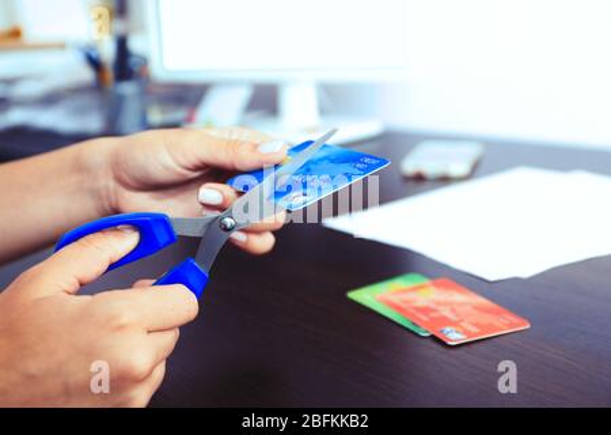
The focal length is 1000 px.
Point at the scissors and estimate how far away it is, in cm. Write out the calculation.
Position in the image: (197, 227)
Edge pixels: (56, 249), (336, 132)
Size in pixels = √((336 − 56)² + (249 − 132)²) = 303 px
Actual size ≈ 15.9 cm
Depth = focal length × actual size / size in pixels = 1000 × 15.9 / 303 = 52.5 cm
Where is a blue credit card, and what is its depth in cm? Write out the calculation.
Position in the image: (315, 176)
Edge pixels: (234, 188), (389, 161)
Size in pixels = √((389 − 234)² + (188 − 161)²) = 157 px
Actual size ≈ 8.6 cm
Depth = focal length × actual size / size in pixels = 1000 × 8.6 / 157 = 54.8 cm
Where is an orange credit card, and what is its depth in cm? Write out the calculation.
Position in the image: (452, 311)
Edge pixels: (379, 295), (527, 328)
Size in pixels = √((527 − 379)² + (328 − 295)²) = 152 px
Actual size ≈ 8.2 cm
Depth = focal length × actual size / size in pixels = 1000 × 8.2 / 152 = 53.9 cm
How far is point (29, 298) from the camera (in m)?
0.469
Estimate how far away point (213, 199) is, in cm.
58.9
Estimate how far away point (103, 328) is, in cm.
45.1
